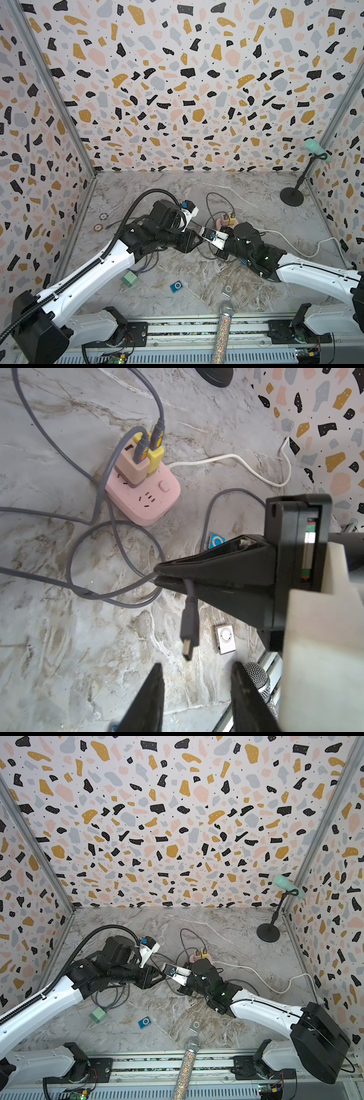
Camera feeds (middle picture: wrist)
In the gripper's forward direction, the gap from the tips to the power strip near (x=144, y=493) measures 0.253 metres.
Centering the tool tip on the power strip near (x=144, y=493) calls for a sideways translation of 0.078 metres left.
